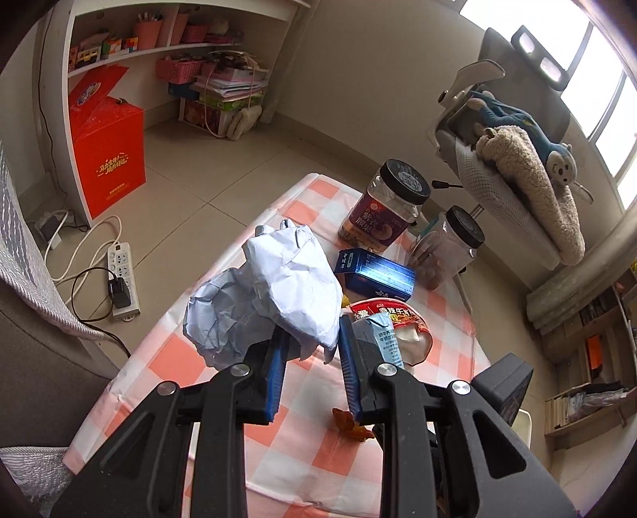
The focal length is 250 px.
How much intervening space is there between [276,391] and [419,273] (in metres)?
0.456

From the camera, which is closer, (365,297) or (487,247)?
(365,297)

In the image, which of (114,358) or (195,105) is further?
(195,105)

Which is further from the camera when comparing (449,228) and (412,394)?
(449,228)

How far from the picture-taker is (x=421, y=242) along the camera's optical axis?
1.502 ft

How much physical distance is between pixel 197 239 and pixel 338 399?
0.581 meters

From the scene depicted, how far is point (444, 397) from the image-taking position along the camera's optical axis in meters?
0.065

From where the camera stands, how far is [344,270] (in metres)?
0.382

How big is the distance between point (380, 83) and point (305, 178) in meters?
0.809

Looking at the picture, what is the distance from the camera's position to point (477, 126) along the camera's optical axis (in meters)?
0.523

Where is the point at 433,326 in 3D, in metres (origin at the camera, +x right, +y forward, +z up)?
(0.230, 0.419, -0.120)

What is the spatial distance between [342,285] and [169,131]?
3.726 ft

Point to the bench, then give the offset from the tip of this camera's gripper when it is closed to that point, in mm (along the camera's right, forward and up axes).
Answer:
(179,359), offset (-157, 112, -77)

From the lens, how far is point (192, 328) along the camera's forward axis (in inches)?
4.18

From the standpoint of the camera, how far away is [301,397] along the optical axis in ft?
0.891

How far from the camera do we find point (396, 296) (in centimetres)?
38.1

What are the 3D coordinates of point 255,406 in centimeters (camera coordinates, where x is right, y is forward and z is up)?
(-1.7, 6.4, -4.3)

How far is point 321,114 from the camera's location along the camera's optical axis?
3.654ft
